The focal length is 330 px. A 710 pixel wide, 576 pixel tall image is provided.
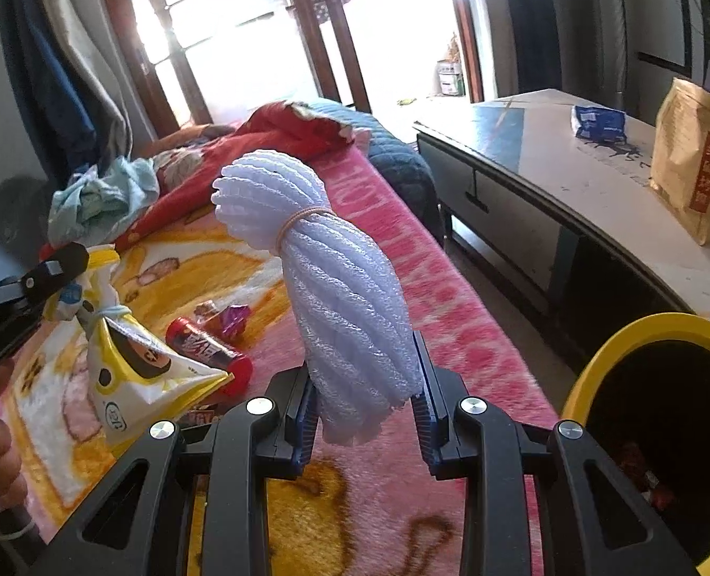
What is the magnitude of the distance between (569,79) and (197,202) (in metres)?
2.072

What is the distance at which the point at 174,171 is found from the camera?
53.9 centimetres

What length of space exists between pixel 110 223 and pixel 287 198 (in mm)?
562

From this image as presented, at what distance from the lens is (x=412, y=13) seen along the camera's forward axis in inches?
69.61

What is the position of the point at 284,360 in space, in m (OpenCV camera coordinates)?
(-0.053, 0.055, 0.239)

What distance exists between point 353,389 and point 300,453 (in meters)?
0.023

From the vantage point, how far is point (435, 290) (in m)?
0.250

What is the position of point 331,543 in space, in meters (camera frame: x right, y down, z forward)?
(-0.014, 0.142, 0.140)

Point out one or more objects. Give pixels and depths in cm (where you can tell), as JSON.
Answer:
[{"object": "blue packet", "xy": [600, 123], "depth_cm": 58.6}, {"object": "brown paper bag", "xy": [693, 166]}, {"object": "low table", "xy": [600, 187], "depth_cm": 48.5}, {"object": "purple candy wrapper", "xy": [233, 319], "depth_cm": 24.4}, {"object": "red tube-shaped wrapper", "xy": [209, 350], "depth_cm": 22.3}]

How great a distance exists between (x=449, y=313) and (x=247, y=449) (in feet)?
0.627

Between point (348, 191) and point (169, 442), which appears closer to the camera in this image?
point (169, 442)

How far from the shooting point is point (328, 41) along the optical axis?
1275mm

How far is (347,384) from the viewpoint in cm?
8.6

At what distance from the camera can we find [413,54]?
7.253ft

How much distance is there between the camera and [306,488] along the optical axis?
16.7 cm

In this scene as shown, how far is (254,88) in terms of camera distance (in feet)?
4.417

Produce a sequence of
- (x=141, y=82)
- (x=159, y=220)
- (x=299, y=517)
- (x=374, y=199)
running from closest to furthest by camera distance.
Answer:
(x=299, y=517) → (x=374, y=199) → (x=159, y=220) → (x=141, y=82)

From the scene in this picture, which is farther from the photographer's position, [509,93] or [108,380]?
[509,93]
